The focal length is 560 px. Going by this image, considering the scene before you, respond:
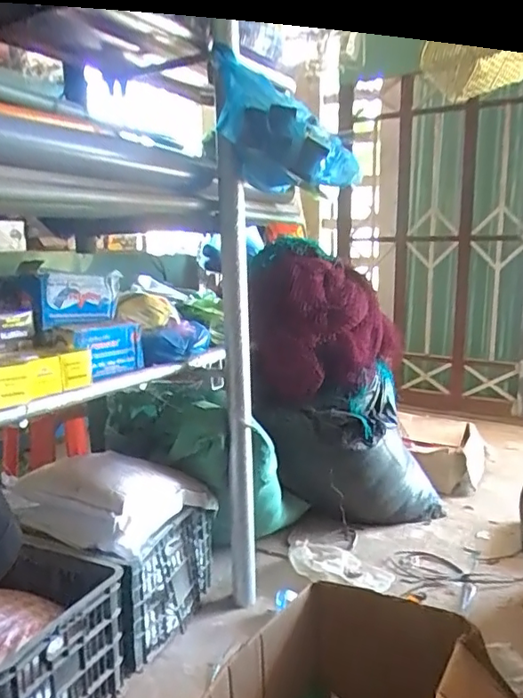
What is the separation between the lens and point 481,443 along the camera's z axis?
225.6 centimetres

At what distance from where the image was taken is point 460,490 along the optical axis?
2052mm

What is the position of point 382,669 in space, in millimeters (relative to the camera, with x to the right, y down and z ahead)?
(194, 516, 902)

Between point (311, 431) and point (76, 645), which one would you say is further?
point (311, 431)

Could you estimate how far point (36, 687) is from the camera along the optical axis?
95.6 centimetres

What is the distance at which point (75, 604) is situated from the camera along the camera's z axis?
1.04 metres

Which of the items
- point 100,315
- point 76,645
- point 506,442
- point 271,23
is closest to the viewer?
point 76,645

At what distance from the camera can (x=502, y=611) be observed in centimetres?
142.6

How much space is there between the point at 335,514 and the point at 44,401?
1107mm

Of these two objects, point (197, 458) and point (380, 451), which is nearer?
point (197, 458)

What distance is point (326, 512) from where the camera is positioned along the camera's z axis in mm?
1855

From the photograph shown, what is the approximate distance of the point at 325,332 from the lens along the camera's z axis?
156.2cm

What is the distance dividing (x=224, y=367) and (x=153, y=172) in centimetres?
48.6

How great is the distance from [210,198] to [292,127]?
0.27 metres

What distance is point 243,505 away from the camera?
4.609 ft

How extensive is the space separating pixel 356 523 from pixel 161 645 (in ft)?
2.45

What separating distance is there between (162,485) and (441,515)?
40.84 inches

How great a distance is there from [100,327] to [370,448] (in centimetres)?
89.3

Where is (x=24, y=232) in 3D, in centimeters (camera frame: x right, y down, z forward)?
(-101.2, -49.6, 239.5)

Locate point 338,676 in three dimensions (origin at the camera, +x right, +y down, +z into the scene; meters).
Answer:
(0.127, 0.540, 0.926)

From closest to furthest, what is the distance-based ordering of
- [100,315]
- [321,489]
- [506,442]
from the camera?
[100,315], [321,489], [506,442]

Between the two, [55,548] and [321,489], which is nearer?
[55,548]

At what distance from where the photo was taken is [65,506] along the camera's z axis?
1.26m
